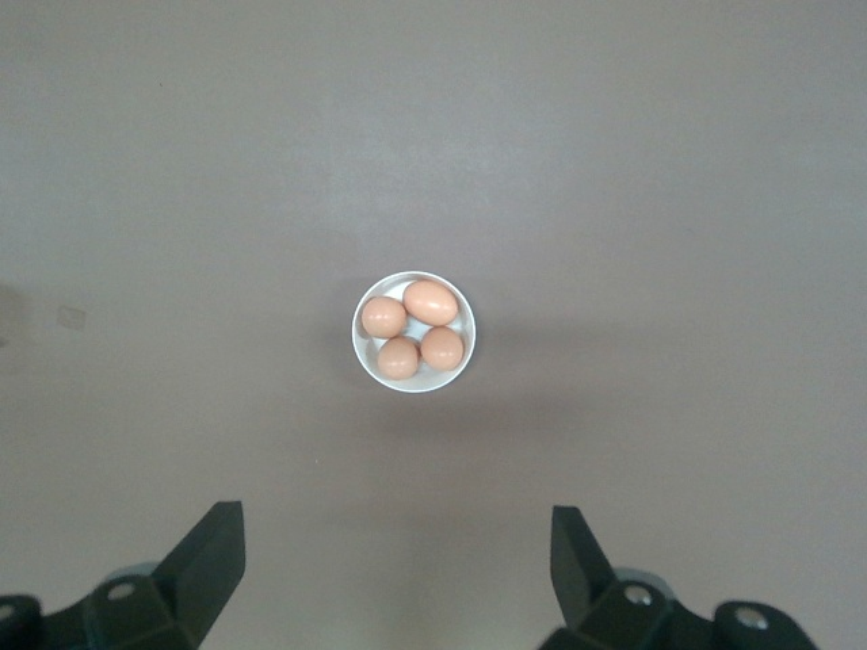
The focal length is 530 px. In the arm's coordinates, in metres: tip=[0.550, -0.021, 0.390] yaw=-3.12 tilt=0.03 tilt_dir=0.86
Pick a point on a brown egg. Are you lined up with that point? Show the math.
Brown egg: pixel (440, 344)
Going straight down, the gripper lands at: (429, 337)
Gap right in the image ≈ 0.011 m
Gap up in the image ≈ -0.005 m
Image right, in the arm's axes = (cos(yaw), sin(yaw)) = (cos(-3.12), sin(-3.12)) = (-1.000, -0.022)
Image up, in the arm's axes = (-sin(yaw), cos(yaw)) = (0.022, -1.000)
Move = gap right * image right + gap up * image up = 0.011 * (-1.000, -0.022) + (-0.005) * (0.022, -1.000) = (-0.011, 0.005) m
Target = tip + move = (0.550, -0.021) + (-0.011, 0.005) = (0.539, -0.016) m
Length of the move = sqrt((-0.011)^2 + 0.005^2) = 0.012 m
Lined up (within 0.02 m)? 0.012 < 0.02, so yes
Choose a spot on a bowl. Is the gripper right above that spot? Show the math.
Bowl: pixel (426, 379)
Going straight down, the gripper lands at: (429, 337)
Gap right in the image ≈ -0.004 m
Gap up in the image ≈ -0.042 m
Image right, in the arm's axes = (cos(yaw), sin(yaw)) = (cos(-3.12), sin(-3.12)) = (-1.000, -0.022)
Image up, in the arm's axes = (-sin(yaw), cos(yaw)) = (0.022, -1.000)
Move = gap right * image right + gap up * image up = -0.004 * (-1.000, -0.022) + (-0.042) * (0.022, -1.000) = (0.003, 0.042) m
Target = tip + move = (0.550, -0.021) + (0.003, 0.042) = (0.553, 0.021) m
Length of the move = sqrt(0.003^2 + 0.042^2) = 0.042 m
Lined up (within 0.02 m)? 0.042 >= 0.02, so no
